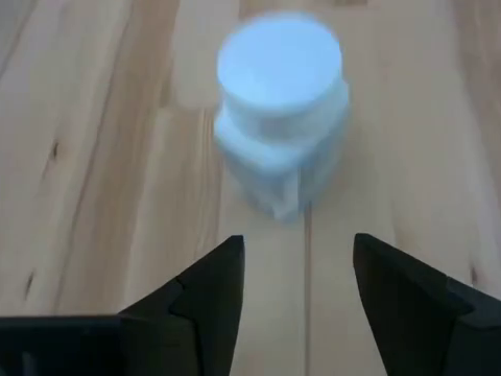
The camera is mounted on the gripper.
For this frame, decide whether the end effector is aligned with the small pale-blue-capped medicine bottle to within 0.7 inches. -> no
